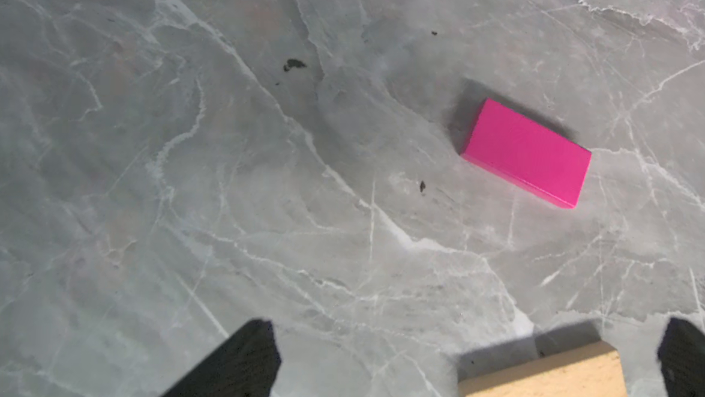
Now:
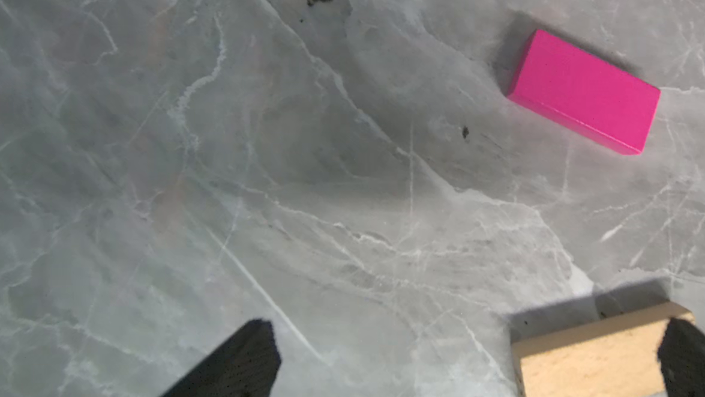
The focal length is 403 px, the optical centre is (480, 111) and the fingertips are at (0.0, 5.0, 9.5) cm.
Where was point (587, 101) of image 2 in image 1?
[530, 161]
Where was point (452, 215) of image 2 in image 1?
[408, 263]
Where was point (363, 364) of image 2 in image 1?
out of view
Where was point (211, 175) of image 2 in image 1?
[184, 224]
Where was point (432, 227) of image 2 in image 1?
[389, 274]
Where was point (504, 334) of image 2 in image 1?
[452, 374]
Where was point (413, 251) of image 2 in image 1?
[371, 296]
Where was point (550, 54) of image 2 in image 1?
[498, 120]
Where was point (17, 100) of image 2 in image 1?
out of view
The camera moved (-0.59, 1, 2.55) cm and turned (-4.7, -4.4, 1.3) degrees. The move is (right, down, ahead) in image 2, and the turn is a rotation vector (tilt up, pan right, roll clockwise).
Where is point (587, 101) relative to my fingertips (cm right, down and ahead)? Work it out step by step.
In image 1: (530, 161)
Lens distortion: small, but non-square pixels can throw off triangulation
Depth ≈ 16.8 cm
Right of the camera = (x − centre x) × depth ÷ focal length = (587 − 480) × 16.8 ÷ 403 = 4.5 cm
Down from the camera = (y − centre y) × depth ÷ focal length = (101 − 111) × 16.8 ÷ 403 = -0.4 cm
Offset = (right, down, depth) − fingertips = (4.5, -0.4, 16.8) − (0.0, 5.0, 9.5) = (4.5, -5.4, 7.3) cm
Between the fingers? no
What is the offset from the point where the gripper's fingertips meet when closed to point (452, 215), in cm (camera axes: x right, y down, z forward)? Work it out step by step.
In image 1: (408, 263)
Lens distortion: small, but non-square pixels can throw off triangulation
Depth ≈ 17.0 cm
Right of the camera ≈ -1.2 cm
Down from the camera ≈ 4.1 cm
Offset = (right, down, depth) − fingertips = (-1.2, 4.1, 17.0) − (0.0, 5.0, 9.5) = (-1.2, -0.9, 7.5) cm
Between the fingers? no
